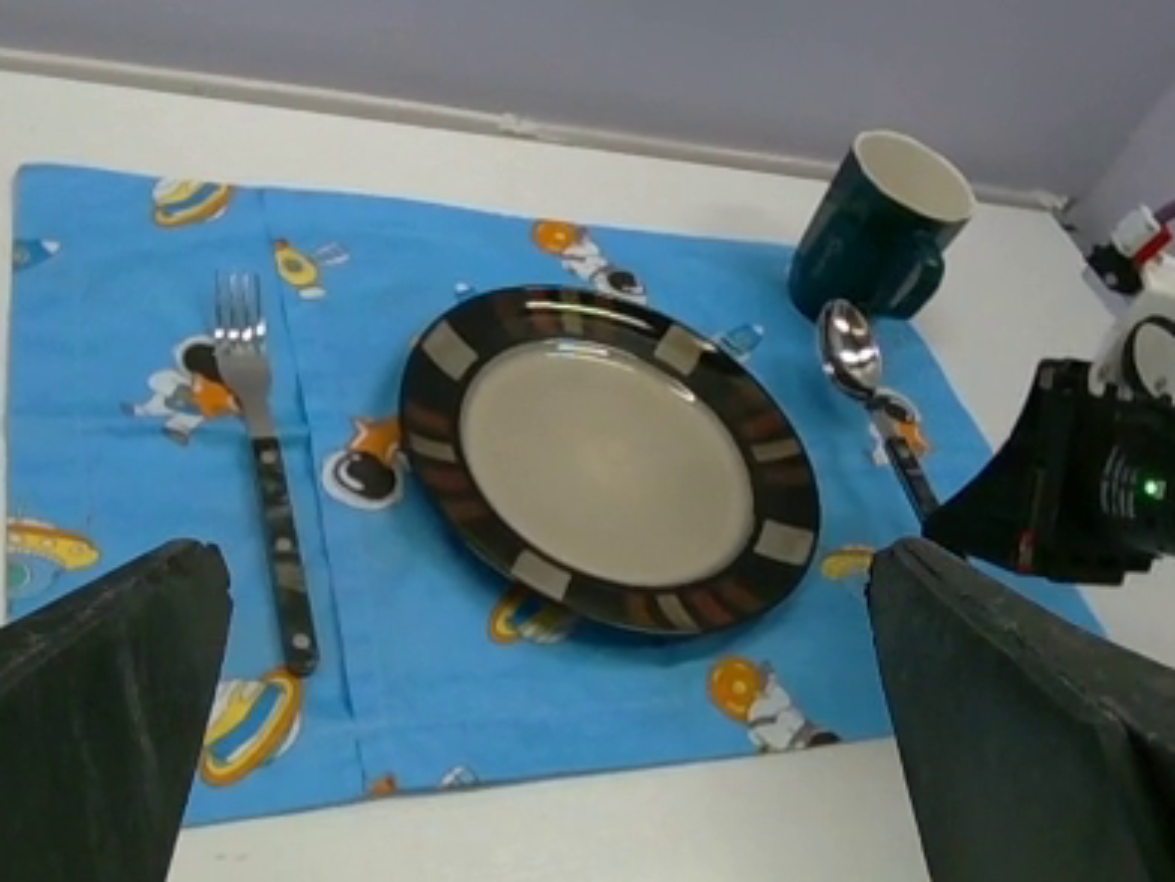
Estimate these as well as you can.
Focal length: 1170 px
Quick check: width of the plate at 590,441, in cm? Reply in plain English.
Measured across, the plate at 590,441 comes to 21.9 cm.
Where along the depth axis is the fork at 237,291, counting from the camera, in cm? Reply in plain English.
From the lens, the fork at 237,291 is about 58.5 cm away.
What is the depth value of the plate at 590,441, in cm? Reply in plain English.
From the lens, the plate at 590,441 is about 59.8 cm away.
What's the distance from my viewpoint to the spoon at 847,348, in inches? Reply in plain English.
The spoon at 847,348 has a depth from the camera of 27.3 in.
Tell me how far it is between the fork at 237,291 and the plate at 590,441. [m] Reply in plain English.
The distance from the fork at 237,291 to the plate at 590,441 is 0.192 m.
